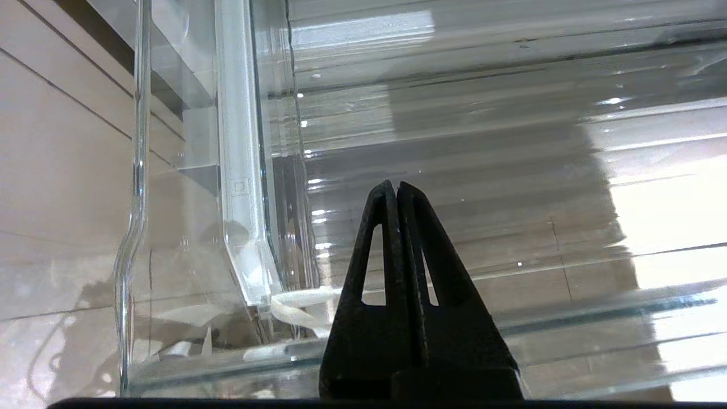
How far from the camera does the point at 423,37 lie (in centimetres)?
30.1

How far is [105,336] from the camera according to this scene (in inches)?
40.37

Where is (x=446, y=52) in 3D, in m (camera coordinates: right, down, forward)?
(0.071, -0.129, 0.312)

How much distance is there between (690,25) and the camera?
0.319 meters

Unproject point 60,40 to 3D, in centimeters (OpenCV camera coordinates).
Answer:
(-22.6, -12.2, 27.2)

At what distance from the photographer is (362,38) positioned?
0.298 m

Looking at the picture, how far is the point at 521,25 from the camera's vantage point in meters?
0.300

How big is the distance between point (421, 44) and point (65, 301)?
1255mm

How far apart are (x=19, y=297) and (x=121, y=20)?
49.61 inches

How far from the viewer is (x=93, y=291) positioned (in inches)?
41.86

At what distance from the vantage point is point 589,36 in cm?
31.5

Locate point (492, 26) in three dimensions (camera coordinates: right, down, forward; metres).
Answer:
(0.106, -0.145, 0.299)

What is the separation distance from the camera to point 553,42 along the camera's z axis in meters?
0.315

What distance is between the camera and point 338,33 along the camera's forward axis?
0.294 m

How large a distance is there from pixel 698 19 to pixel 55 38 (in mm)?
522
